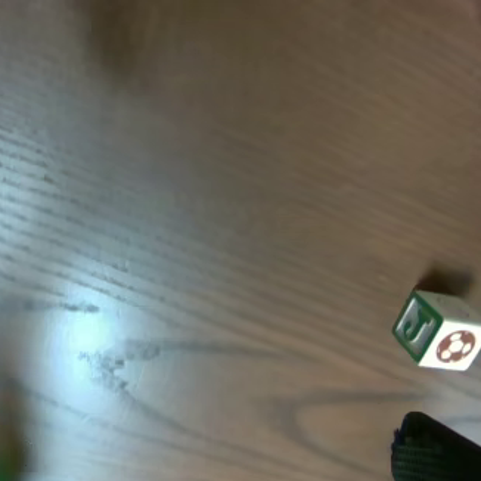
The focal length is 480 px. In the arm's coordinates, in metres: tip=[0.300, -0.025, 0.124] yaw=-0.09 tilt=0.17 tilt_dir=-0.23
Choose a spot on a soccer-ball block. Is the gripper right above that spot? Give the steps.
Soccer-ball block: at (440, 329)
Where the gripper would land: (135, 203)
Gap right in the picture ≈ 0.145 m
Gap up in the picture ≈ -0.061 m
Picture right, in the arm's axes = (cos(yaw), sin(yaw)) = (cos(-0.09), sin(-0.09)) = (0.996, -0.090)
Picture up, in the arm's axes = (-sin(yaw), cos(yaw)) = (0.090, 0.996)
Move = gap right × picture right + gap up × picture up = 0.145 × (0.996, -0.090) + (-0.061) × (0.090, 0.996) = (0.139, -0.074) m
Target = tip + move = (0.300, -0.025) + (0.139, -0.074) = (0.439, -0.099) m
Distance to move = √(0.139² + (-0.074)²) = 0.157 m
Lined up (within 0.02 m)? 0.157 ≥ 0.02, so no
